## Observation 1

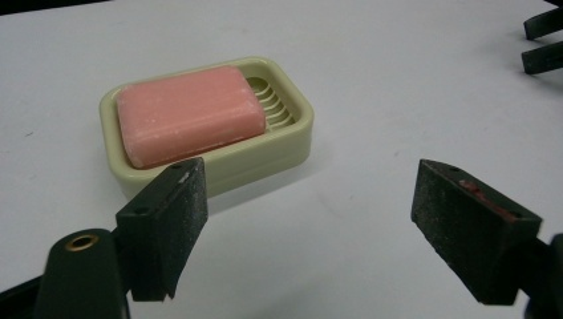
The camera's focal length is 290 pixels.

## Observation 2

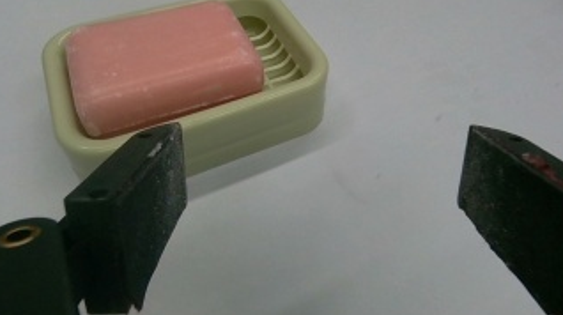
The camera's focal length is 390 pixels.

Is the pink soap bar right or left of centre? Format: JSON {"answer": "left"}
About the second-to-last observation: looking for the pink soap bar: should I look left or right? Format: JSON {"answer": "left"}
